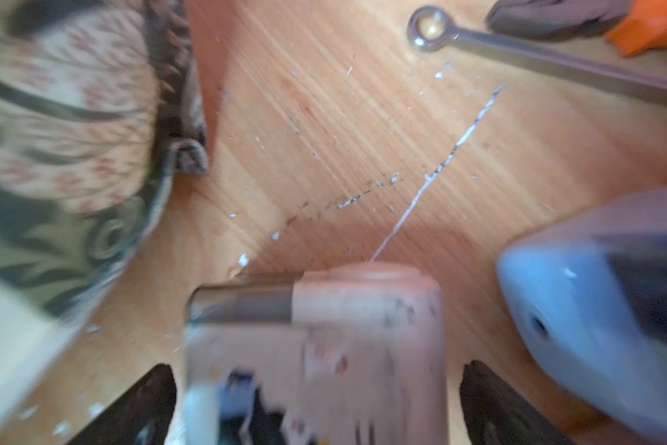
Question: If the picture were rotated 90 degrees to the left, would the blue-grey sharpener at column 619, row 340 sit above or below the pink sharpener at column 364, row 317?
Answer: above

Question: If the blue-grey sharpener at column 619, row 340 is the target, is a rightward correction in the camera view the wrong move?
Answer: no

